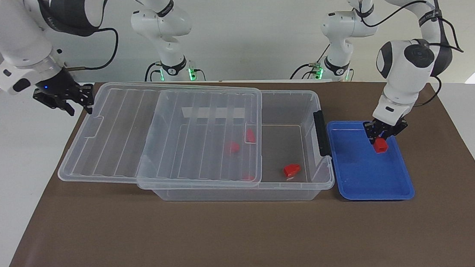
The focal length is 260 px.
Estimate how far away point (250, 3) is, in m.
1.570
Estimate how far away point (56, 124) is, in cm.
108.2
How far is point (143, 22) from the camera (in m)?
1.080
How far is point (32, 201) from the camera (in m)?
0.894
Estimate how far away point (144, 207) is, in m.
0.889
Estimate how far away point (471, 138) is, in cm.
109.1
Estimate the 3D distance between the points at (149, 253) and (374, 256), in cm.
68.9
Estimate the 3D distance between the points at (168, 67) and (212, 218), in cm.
77.1
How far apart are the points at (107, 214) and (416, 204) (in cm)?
104.8
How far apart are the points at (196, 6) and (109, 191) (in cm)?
117.1
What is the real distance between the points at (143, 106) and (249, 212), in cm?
51.3
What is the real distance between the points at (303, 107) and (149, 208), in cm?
72.5
